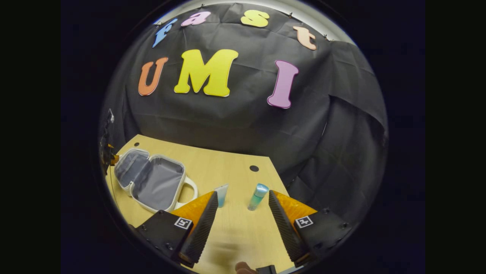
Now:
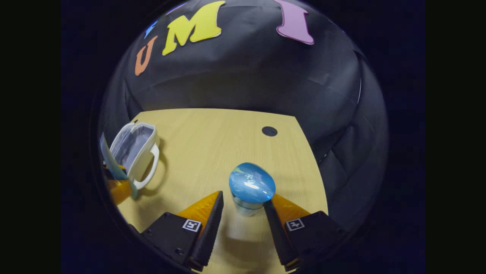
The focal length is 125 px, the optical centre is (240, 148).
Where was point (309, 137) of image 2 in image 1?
[278, 169]
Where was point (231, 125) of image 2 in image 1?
[229, 164]
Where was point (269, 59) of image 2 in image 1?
[257, 117]
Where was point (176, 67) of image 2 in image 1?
[187, 111]
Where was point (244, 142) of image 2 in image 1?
[240, 177]
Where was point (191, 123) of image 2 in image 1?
[201, 161]
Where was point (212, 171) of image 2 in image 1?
[227, 194]
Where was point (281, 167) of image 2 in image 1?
hidden
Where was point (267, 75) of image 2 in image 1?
[253, 129]
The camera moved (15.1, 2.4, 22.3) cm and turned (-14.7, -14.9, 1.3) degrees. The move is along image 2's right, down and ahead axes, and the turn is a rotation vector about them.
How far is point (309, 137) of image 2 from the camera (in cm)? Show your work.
Same point in image 1: (278, 169)
Lens distortion: too large to triangulate
Depth by eye ~ 67.7 cm
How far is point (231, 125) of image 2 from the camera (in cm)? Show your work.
Same point in image 1: (229, 164)
Lens distortion: small
With the camera's turn undone = (229, 164) rotated by (14.7, 14.9, -1.3) degrees = (262, 131)
Disparity in x = 262 - 231 = 31 px
Pixels from centre = 262 - 240 = 22 px
Depth = (focal length * move right - pixels from centre * move ahead) / disparity = (125 * 15.1 - 22 * 22.3) / 31 = (1887.5 - 490.6) / 31 = 1396.9 / 31 = 45.1 cm
